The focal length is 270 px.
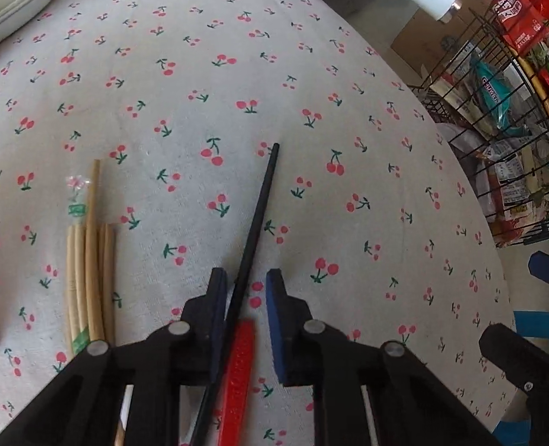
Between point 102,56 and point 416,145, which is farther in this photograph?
point 416,145

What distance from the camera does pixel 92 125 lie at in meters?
0.133

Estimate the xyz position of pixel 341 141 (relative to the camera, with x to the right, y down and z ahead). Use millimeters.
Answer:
(52, -60, 190)

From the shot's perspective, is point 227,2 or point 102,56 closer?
point 102,56

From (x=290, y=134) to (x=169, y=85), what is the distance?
9.3 cm

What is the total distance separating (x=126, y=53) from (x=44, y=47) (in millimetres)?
96

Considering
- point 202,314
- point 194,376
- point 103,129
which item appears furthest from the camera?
point 103,129

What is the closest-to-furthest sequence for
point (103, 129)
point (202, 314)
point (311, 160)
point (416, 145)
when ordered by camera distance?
point (202, 314) → point (103, 129) → point (311, 160) → point (416, 145)

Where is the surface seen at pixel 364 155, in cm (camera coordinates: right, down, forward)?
(7.0, -5.1, 19.4)

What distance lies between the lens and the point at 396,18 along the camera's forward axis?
78.0cm

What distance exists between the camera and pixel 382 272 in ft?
0.554

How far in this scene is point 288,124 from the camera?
0.586ft

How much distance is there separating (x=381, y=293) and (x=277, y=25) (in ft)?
0.860

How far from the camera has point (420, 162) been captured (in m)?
0.215

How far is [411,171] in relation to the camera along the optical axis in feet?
0.682

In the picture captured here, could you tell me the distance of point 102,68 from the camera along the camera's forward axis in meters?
0.146

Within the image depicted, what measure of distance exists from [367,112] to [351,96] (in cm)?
2.0

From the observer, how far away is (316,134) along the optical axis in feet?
0.603

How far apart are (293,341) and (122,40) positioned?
0.248 meters

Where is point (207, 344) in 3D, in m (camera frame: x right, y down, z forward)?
(-0.020, 0.038, 0.075)

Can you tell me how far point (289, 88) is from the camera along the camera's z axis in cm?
19.1

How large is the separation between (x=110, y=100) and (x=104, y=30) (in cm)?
10.2

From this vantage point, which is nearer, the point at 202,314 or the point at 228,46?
the point at 202,314
